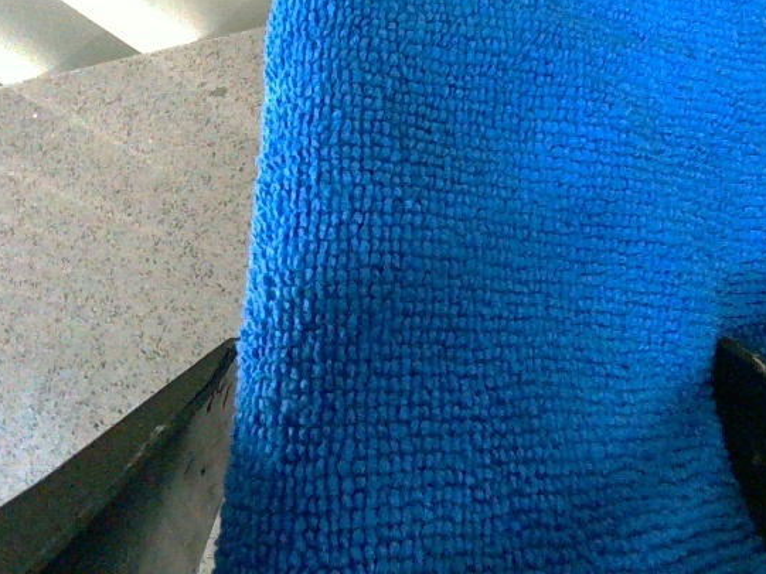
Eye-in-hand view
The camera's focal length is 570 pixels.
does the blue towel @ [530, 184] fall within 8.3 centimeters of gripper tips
yes
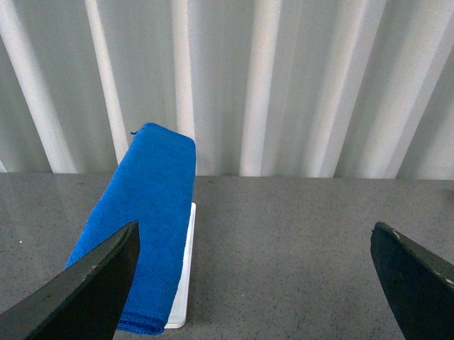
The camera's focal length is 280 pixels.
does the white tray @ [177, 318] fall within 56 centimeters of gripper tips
yes
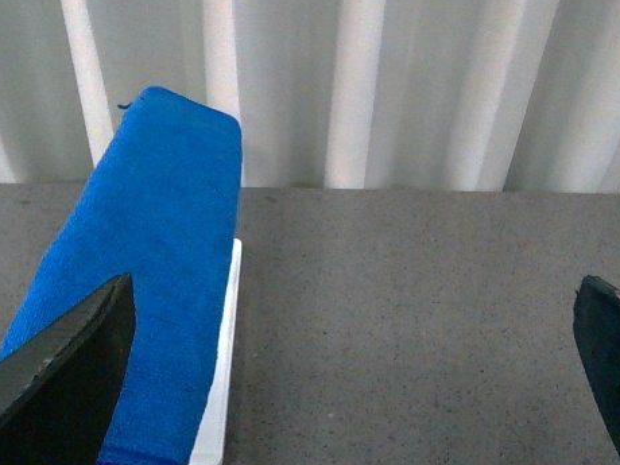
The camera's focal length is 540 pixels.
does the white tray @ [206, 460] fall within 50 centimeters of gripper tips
yes
